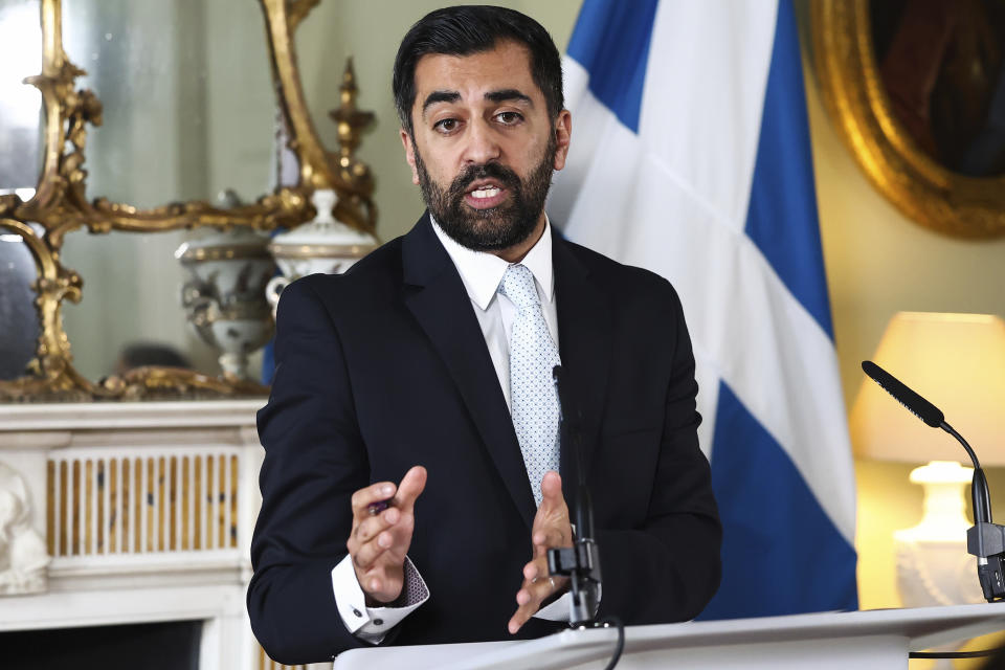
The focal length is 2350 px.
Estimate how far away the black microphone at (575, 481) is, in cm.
208.2
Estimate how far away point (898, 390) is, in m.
2.732
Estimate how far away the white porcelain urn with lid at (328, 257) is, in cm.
477.0
